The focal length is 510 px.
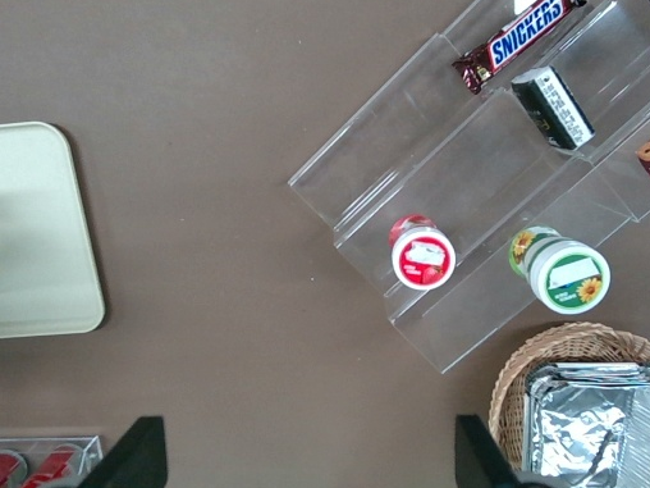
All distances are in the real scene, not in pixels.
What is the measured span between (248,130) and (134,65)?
140 millimetres

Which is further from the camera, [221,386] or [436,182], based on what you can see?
[221,386]

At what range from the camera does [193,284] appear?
2.080 feet

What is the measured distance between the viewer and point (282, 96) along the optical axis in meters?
0.569

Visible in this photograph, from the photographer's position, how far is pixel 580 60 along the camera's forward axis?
1.762 feet

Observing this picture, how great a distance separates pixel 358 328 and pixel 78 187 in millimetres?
374

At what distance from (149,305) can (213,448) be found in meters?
0.217

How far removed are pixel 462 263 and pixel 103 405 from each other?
50.4 cm

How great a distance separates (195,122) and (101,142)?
0.112 meters

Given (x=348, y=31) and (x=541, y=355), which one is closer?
(x=348, y=31)

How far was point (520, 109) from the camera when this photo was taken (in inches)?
21.90

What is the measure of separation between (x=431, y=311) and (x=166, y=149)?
0.364 m

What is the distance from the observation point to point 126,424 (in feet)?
2.268

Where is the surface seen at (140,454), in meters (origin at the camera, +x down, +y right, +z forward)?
(0.050, -0.044, 0.124)

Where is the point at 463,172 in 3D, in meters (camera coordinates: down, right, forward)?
(-0.083, 0.161, 0.581)

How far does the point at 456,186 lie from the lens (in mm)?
586

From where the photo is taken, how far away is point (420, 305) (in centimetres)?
60.6

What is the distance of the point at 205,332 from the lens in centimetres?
65.0

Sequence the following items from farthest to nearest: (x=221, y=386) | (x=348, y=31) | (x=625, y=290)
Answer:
(x=221, y=386), (x=625, y=290), (x=348, y=31)

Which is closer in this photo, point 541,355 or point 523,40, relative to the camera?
point 523,40

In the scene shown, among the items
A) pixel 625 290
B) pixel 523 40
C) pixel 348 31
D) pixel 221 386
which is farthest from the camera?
pixel 221 386

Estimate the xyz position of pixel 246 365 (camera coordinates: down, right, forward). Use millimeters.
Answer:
(157, -101, 659)

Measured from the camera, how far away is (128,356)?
66.5cm
